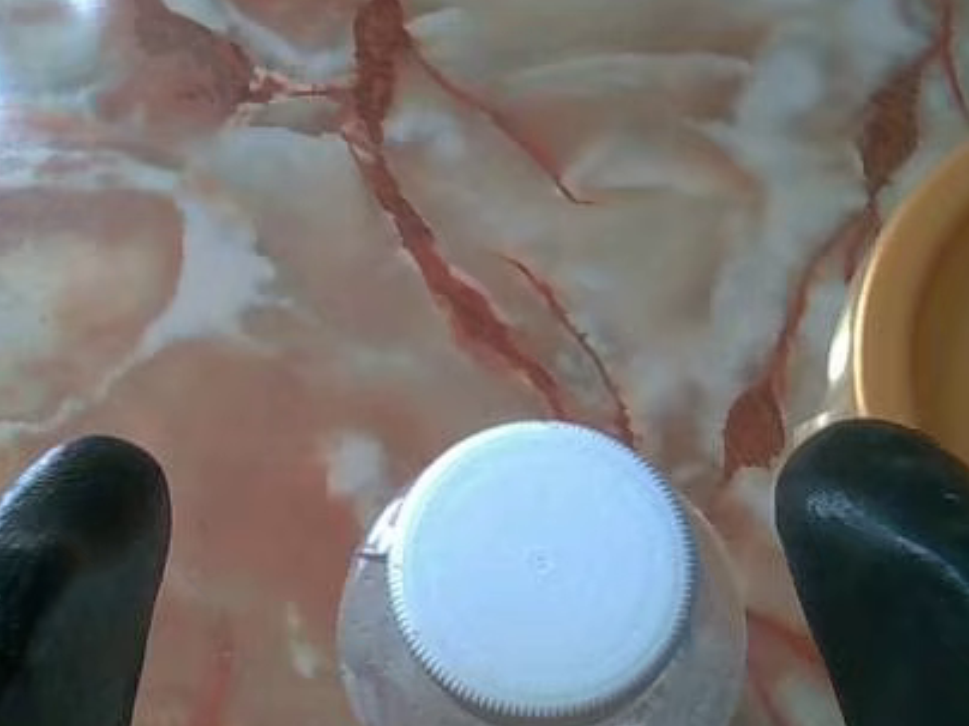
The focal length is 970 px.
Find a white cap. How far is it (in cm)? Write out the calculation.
Position in the image: (543, 549)
Edge pixels: (389, 572), (694, 572)
Size in pixels = 694 - 389 = 305 px
Real size ~ 2.8 cm
Distance = focal length * real size / size in pixels = 970 * 2.8 / 305 = 8.9 cm
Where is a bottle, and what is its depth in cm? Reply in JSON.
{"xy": [543, 614], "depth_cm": 9.0}
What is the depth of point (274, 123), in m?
0.28
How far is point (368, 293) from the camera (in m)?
0.26
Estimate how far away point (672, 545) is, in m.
0.09
